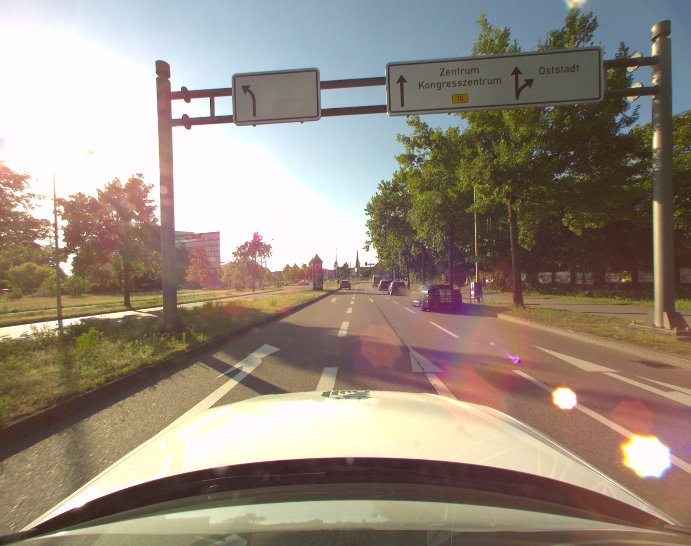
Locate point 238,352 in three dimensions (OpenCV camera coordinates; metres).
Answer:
(-2.37, 1.72, 6.44)

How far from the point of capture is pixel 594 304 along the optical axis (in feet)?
44.7

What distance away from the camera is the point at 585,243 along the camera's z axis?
1684 centimetres

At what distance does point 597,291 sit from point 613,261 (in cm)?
364

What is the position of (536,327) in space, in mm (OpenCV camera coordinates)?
(5983, 1699, 9325)

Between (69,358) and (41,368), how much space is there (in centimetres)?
37

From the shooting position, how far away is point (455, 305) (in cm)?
1318

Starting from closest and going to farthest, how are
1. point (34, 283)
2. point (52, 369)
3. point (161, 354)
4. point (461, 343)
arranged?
point (52, 369) < point (161, 354) < point (461, 343) < point (34, 283)

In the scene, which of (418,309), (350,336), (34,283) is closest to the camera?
(350,336)

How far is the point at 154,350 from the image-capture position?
5.62 m

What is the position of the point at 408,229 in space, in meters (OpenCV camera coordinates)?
(6.18, -4.17, 29.29)

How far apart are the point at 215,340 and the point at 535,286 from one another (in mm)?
24459

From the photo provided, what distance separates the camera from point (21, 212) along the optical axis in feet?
49.8

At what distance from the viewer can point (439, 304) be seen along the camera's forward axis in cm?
1324

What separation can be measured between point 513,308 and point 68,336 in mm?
14749

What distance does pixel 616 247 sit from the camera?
1577 cm

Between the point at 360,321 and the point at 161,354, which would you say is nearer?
the point at 161,354

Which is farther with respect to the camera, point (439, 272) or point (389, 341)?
point (439, 272)

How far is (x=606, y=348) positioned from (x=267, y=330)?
8.77 meters

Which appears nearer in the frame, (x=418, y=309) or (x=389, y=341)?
(x=389, y=341)

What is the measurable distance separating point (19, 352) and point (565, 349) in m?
11.3

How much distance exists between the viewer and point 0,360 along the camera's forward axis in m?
5.40

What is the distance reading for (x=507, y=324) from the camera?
10034mm
